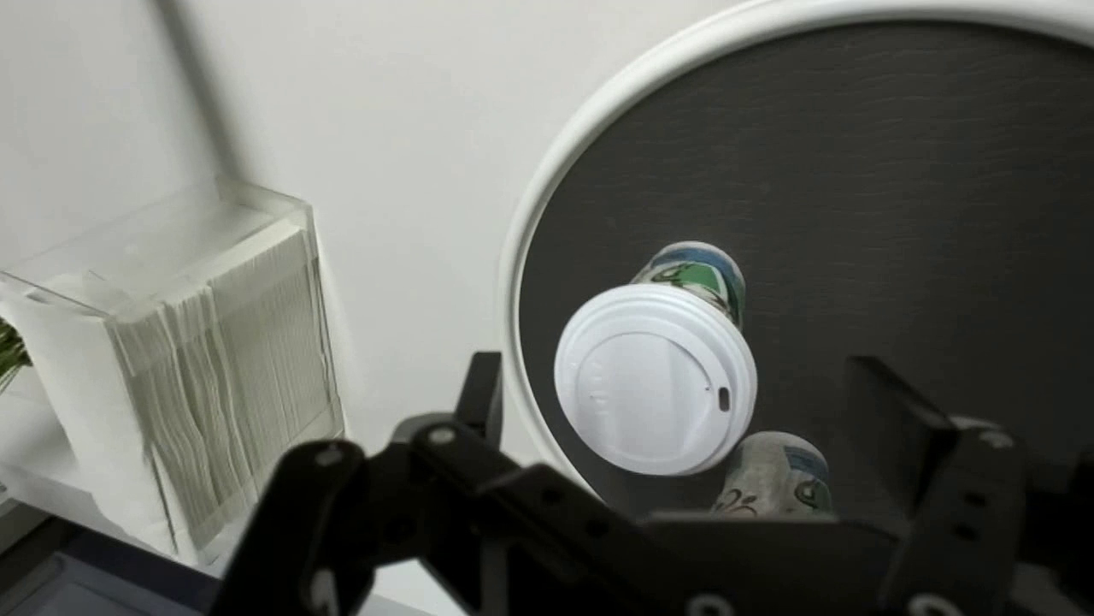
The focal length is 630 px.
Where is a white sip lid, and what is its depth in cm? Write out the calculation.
Position in the image: (655, 364)
Endpoints: (555, 372), (756, 386)
Span in the image = sqrt((756 - 555)^2 + (386 - 372)^2) = 201 px
True span ≈ 8.8 cm
Depth = focal length * true span / span in the image = 630 * 8.8 / 201 = 27.6 cm
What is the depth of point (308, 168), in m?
0.478
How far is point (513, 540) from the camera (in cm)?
9.1
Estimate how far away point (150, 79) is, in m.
0.500
